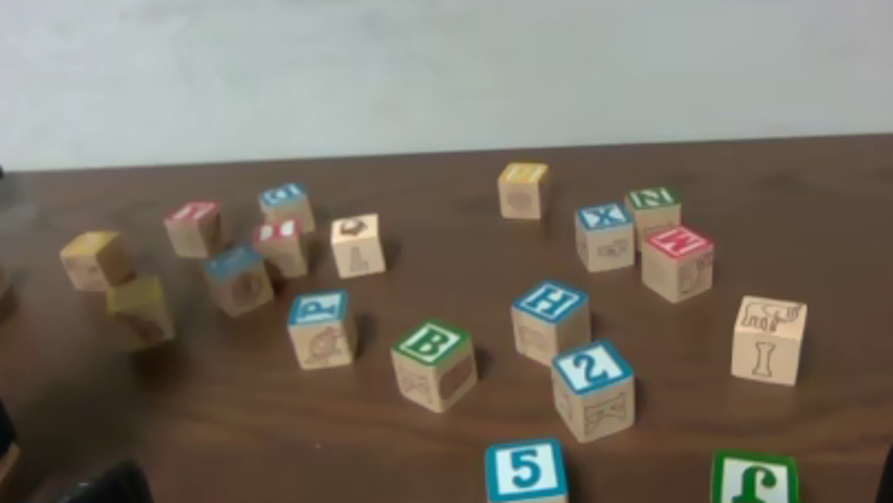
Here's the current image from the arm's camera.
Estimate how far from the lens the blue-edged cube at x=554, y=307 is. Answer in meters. Approximately 0.364m.
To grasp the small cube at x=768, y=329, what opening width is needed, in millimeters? I'd estimate 28mm.
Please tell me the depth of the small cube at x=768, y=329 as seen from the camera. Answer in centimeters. It's roughly 33.1cm from the lens.
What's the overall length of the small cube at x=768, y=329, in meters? I'd put the small cube at x=768, y=329 at 0.039m.
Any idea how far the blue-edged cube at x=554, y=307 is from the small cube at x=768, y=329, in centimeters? approx 10.3cm
